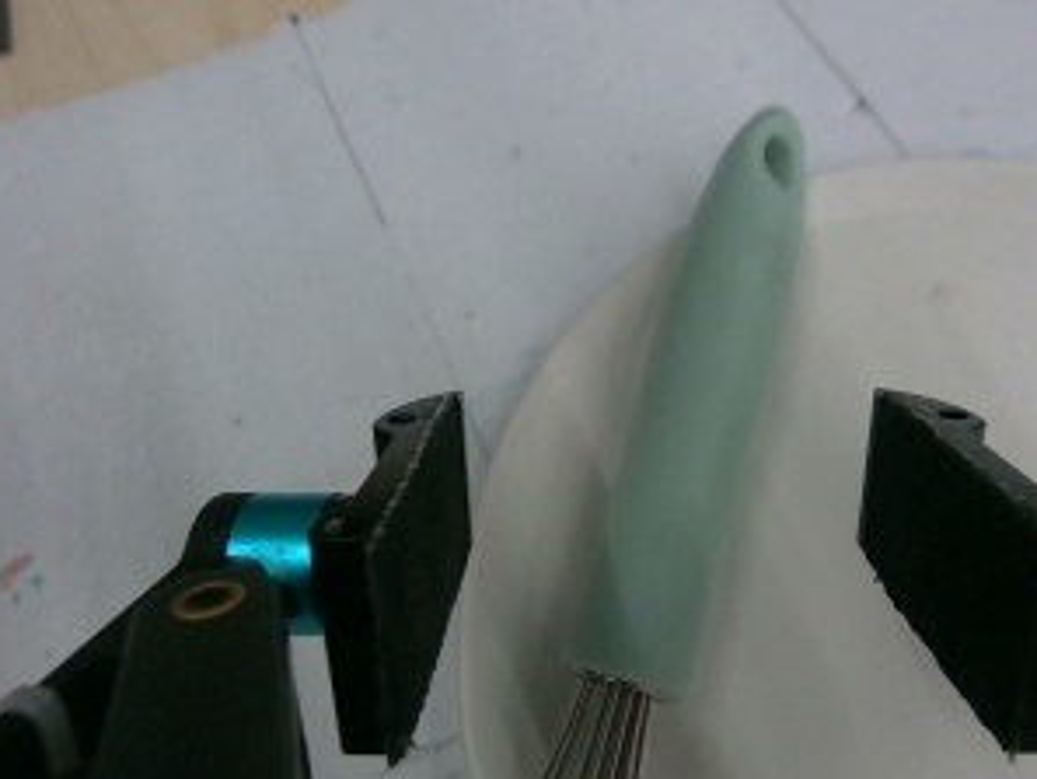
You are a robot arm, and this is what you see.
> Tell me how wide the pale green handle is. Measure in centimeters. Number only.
2.2
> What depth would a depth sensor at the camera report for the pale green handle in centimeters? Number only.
12.5
